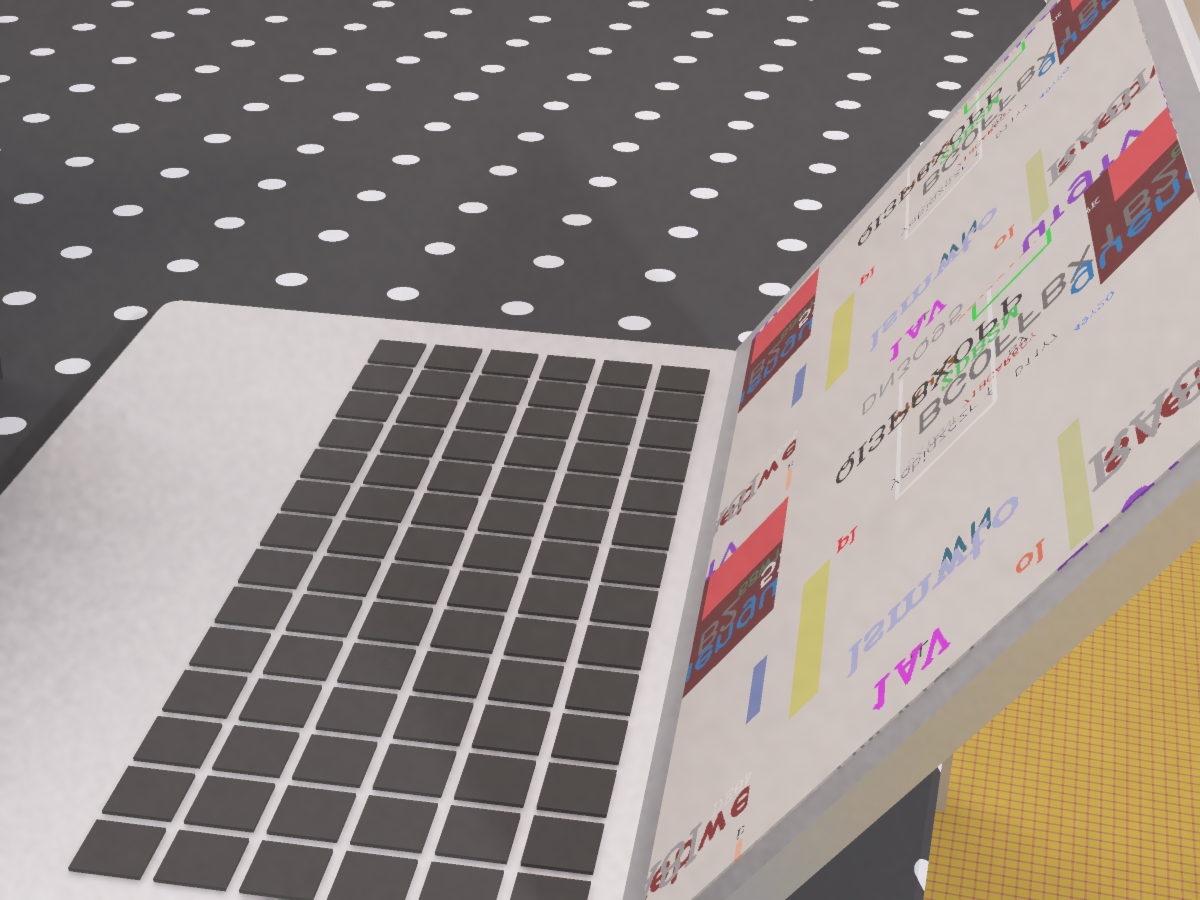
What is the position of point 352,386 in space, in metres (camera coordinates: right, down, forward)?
(-0.079, -0.020, 0.602)

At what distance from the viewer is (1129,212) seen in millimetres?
395

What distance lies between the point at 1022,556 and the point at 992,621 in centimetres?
1.4

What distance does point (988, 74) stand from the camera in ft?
1.879

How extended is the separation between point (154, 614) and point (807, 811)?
211 mm

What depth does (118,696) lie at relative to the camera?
1.507 feet

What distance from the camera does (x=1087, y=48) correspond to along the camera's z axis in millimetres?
497

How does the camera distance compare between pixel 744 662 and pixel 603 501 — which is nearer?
pixel 744 662

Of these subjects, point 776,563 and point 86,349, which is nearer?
point 776,563

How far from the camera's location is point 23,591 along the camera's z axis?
0.498 m

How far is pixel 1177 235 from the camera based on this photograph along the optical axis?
0.365 metres

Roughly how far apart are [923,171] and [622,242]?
197 mm

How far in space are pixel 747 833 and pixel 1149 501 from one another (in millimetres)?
106

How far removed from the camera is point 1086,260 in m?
0.399

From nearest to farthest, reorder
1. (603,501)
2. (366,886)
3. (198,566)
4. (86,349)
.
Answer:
(366,886) < (198,566) < (603,501) < (86,349)

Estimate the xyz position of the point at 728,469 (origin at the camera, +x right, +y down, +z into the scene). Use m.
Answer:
(0.037, 0.006, 0.545)

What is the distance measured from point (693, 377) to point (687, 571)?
0.375 ft

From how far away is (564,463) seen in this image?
56.4 cm

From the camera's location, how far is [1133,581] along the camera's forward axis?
1.011 feet

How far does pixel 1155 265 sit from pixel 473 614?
205 mm

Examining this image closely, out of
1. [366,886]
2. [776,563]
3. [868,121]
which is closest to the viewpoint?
[366,886]

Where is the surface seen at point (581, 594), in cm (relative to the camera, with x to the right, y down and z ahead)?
(-0.5, 3.8, 50.1)

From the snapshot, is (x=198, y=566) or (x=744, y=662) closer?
(x=744, y=662)
